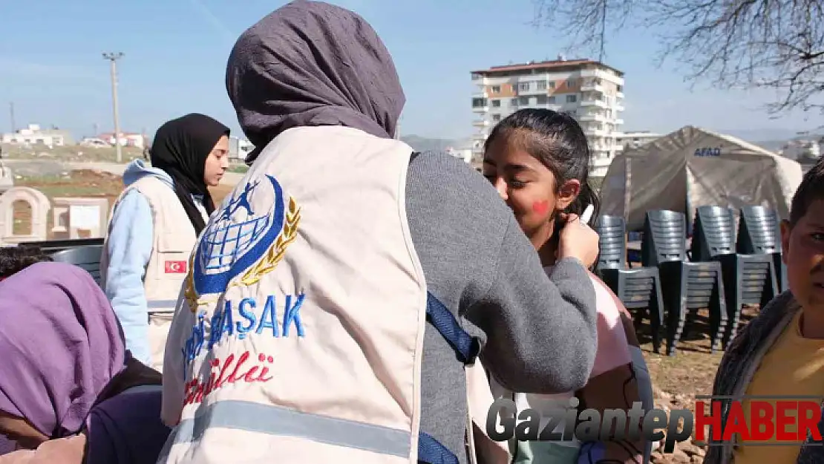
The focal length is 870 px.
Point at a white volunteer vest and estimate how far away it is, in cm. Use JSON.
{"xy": [162, 259], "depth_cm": 268.1}
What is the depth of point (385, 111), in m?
1.588
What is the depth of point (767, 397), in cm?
182.8
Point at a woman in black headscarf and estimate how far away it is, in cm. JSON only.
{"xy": [159, 227], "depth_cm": 269.0}
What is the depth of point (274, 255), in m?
1.415
